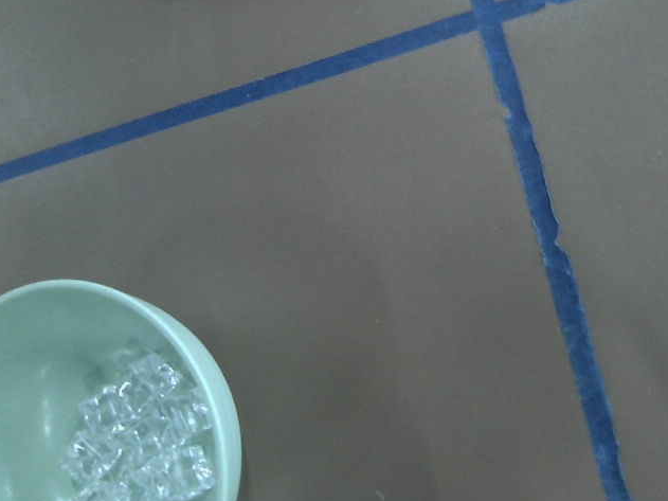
The distance from the camera to point [483, 229] is two hundred seven millimetres.
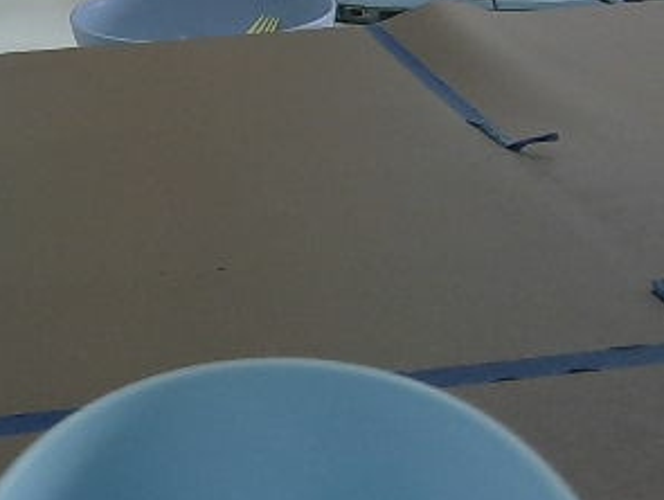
The distance from the camera to point [280, 327] is three hundred forty-eight millimetres.
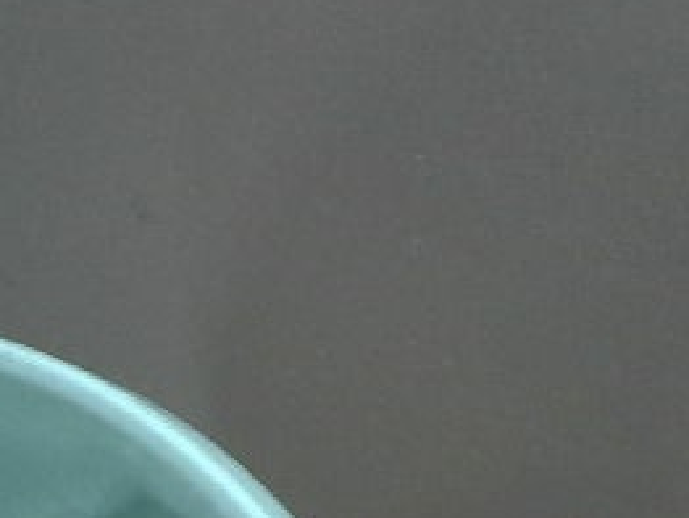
The distance from the camera to point [624, 282] is two hundred twenty-three millimetres.
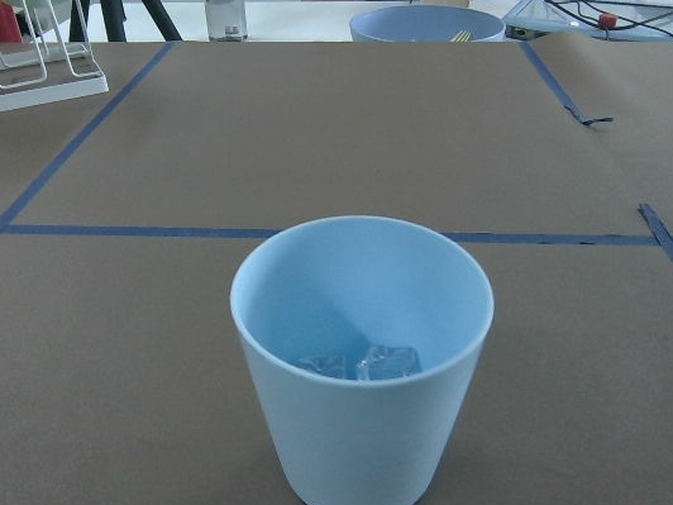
The distance from the camera to point [409, 455] is one hundred seventy-three millimetres.
